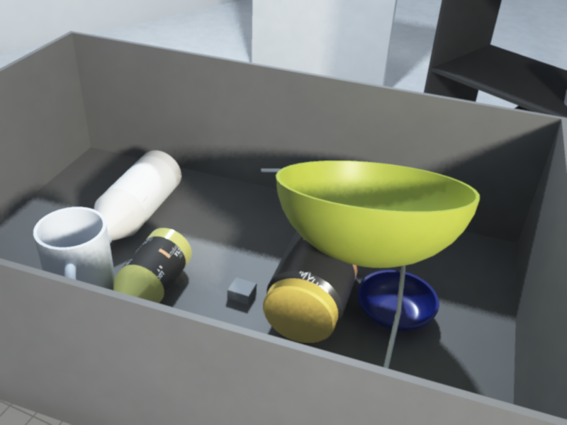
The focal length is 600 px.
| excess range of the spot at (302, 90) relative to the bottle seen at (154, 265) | 11.2 centimeters |
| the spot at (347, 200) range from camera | 62.9 centimeters |
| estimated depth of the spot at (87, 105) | 82.1 centimeters |
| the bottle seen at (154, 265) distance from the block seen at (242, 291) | 9.3 centimeters |
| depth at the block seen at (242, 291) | 61.8 centimeters |
